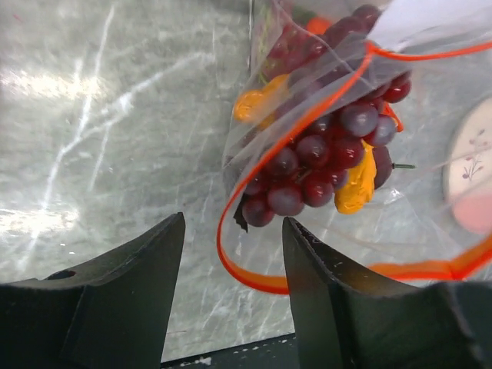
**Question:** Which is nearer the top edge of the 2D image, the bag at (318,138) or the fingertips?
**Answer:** The bag at (318,138).

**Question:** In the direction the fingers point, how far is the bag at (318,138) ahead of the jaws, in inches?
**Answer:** Approx. 2.1 in.

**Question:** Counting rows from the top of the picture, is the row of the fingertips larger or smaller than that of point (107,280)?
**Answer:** Smaller.

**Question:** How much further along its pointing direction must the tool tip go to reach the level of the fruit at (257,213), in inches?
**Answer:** Approx. 0.8 in.

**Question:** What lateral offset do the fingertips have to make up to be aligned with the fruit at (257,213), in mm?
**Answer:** 13 mm to the right.

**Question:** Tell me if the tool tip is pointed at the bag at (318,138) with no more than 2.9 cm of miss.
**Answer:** No.

